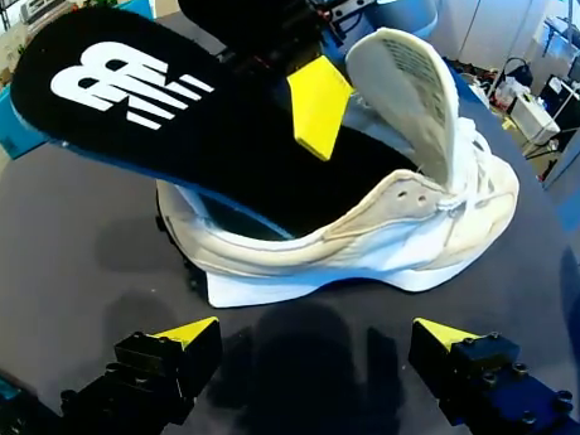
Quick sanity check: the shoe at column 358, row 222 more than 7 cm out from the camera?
yes
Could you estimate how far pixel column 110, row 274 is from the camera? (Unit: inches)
8.0 in
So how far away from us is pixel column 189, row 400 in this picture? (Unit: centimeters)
6.8 cm
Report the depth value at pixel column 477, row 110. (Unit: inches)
12.6 in
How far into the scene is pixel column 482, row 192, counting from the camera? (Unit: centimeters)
14.7 cm
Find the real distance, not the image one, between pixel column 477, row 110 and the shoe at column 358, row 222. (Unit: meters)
0.374 m
